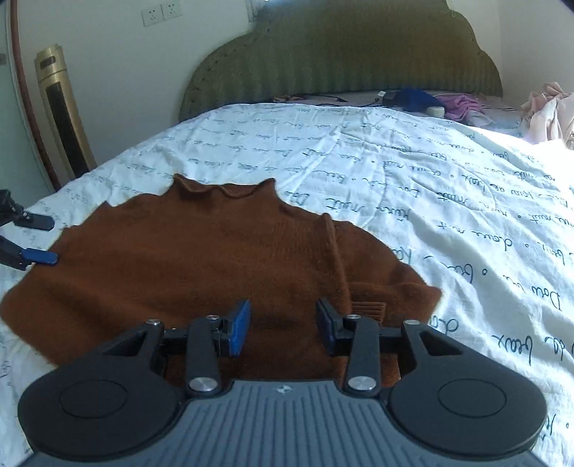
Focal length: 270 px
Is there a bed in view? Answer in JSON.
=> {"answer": true}
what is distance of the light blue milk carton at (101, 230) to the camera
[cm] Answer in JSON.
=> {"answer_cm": null}
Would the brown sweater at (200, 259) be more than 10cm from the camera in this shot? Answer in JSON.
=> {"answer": true}
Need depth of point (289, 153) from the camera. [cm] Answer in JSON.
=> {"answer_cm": 44.6}
